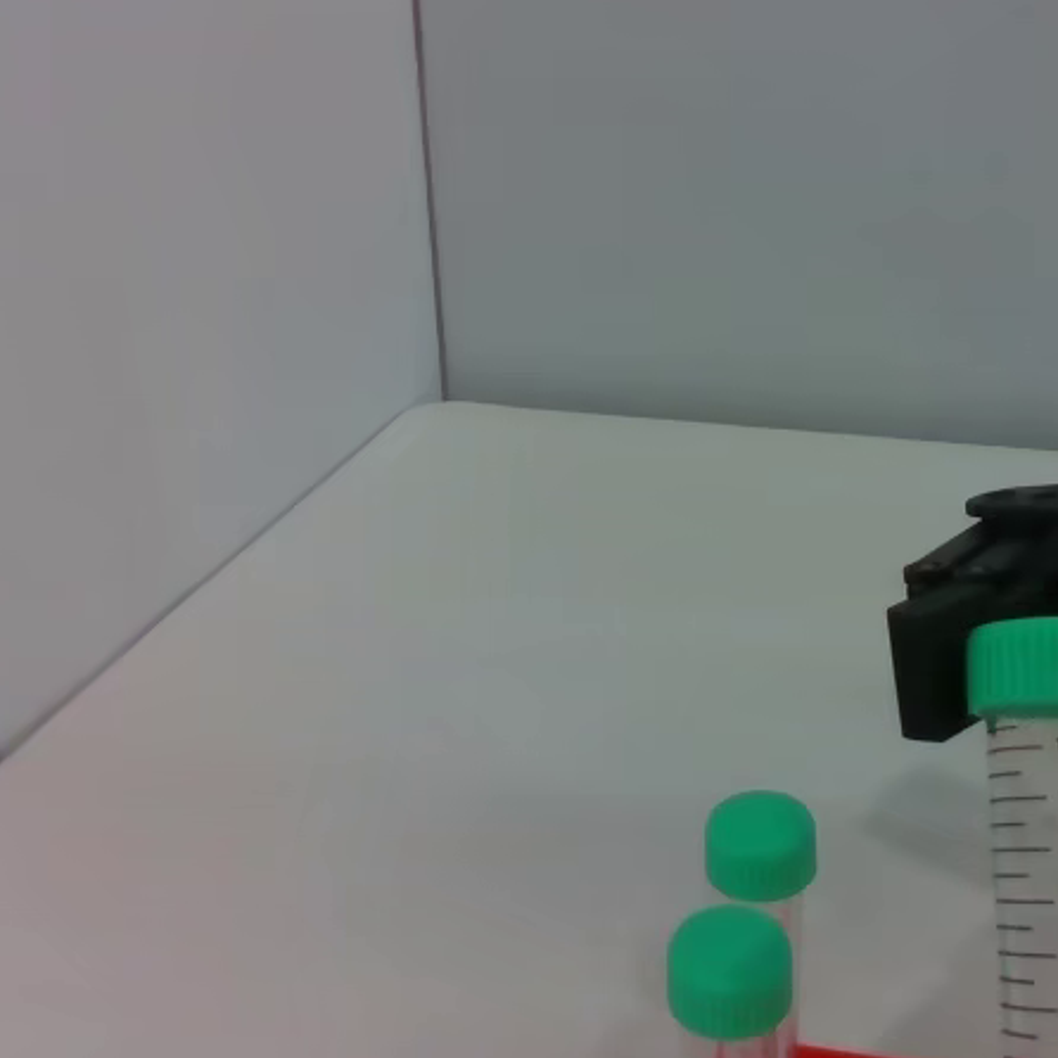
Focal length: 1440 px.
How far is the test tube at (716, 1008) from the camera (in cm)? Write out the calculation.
Physical size ≈ 1.9 cm
Endpoints: (670, 1008), (788, 1008)
Apparent size = 788 - 670 = 118 px
Depth = focal length · physical size / apparent size = 1440 · 1.9 / 118 = 23.2 cm
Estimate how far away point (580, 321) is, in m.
0.81
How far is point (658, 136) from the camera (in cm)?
75.9
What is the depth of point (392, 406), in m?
0.78
